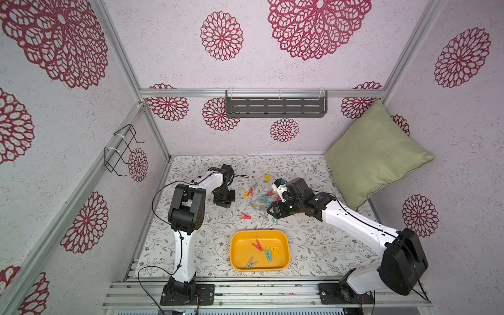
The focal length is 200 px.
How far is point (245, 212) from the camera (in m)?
0.990
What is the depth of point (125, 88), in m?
0.883
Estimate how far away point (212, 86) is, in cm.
94.3
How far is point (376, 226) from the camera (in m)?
0.479
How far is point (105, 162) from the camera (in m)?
0.700
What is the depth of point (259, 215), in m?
0.977
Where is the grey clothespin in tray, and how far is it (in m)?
(251, 265), 0.817 m
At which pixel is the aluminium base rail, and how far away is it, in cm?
(247, 294), 76.7 cm
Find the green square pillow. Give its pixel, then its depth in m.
(374, 151), 0.873 m
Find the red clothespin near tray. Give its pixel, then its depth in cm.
(246, 216), 96.7 cm
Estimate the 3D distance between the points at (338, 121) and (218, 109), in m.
0.679
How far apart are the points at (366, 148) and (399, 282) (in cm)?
63.3
